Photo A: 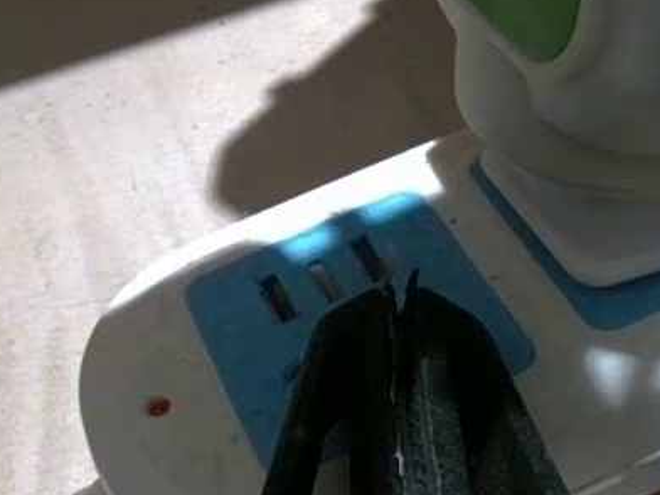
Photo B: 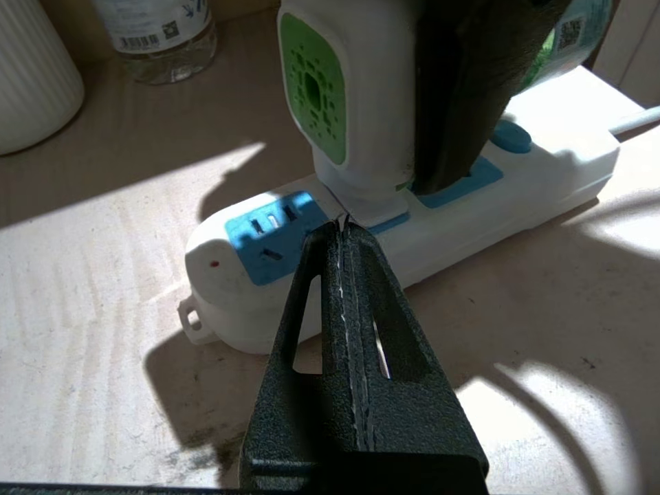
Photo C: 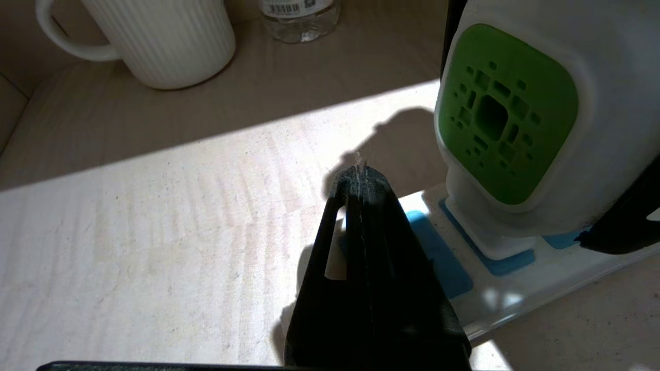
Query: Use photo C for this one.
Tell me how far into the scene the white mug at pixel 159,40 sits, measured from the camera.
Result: 248 mm
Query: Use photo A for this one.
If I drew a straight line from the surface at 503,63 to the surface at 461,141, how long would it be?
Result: 26 mm
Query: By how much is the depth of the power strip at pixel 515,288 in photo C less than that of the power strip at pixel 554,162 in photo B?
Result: 57 mm
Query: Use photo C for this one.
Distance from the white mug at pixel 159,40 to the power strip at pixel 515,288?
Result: 275 mm
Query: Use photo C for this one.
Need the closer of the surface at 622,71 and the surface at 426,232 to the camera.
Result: the surface at 622,71
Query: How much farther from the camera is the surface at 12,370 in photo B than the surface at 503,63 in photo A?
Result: 53 mm
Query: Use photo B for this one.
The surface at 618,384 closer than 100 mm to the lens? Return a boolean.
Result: false
